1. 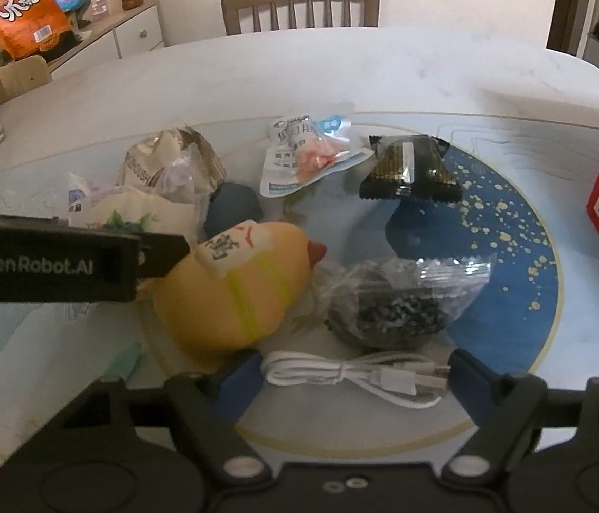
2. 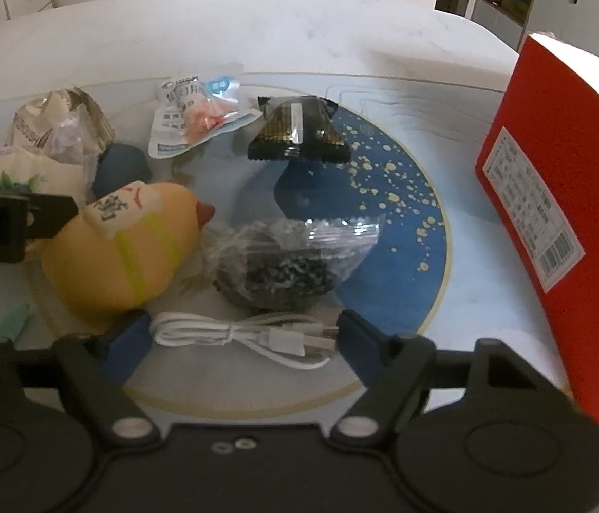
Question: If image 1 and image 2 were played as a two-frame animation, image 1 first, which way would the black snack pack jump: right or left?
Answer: left

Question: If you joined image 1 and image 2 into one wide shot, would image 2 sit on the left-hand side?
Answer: no

